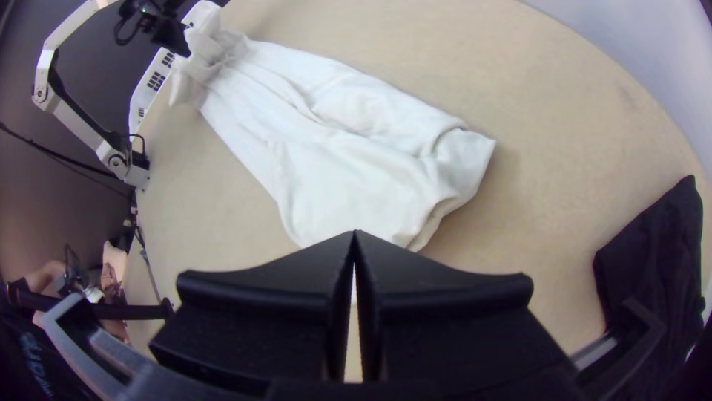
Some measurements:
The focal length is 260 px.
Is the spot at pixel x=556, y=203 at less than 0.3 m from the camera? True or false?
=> True
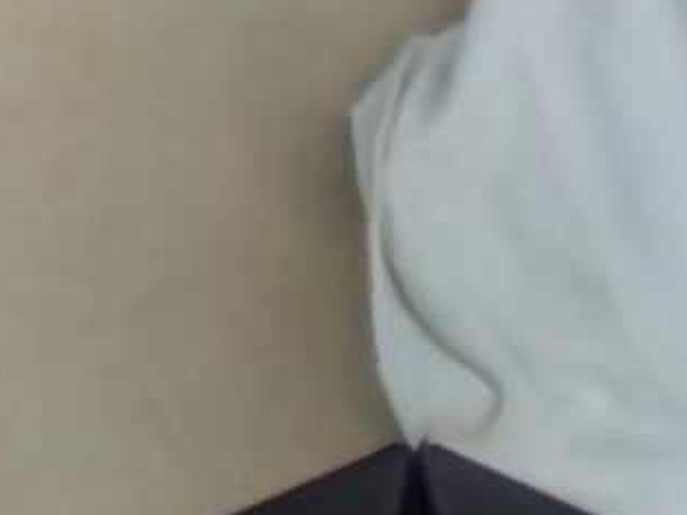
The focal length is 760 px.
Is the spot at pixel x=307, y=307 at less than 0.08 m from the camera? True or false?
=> False
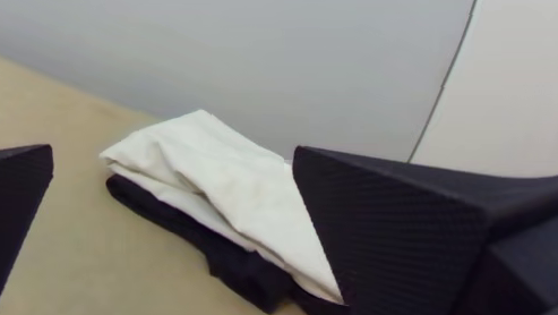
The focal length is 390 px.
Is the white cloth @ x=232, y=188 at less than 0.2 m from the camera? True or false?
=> False
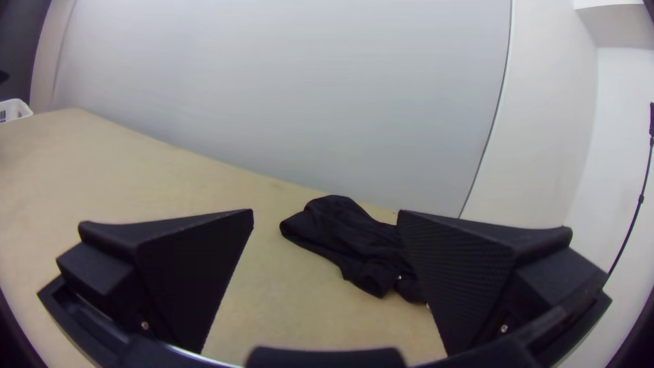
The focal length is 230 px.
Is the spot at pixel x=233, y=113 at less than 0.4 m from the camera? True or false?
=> False
